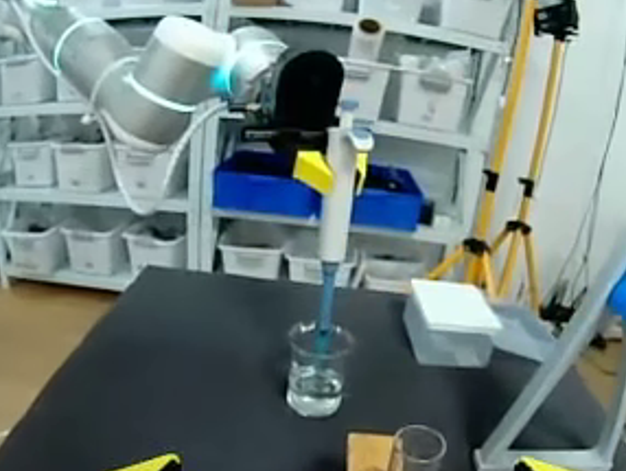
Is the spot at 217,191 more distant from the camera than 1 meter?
yes
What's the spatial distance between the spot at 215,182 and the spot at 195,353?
1.38 meters
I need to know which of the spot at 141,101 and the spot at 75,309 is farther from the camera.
the spot at 75,309
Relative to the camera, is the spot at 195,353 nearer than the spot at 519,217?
yes
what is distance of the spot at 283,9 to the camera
1.65 meters
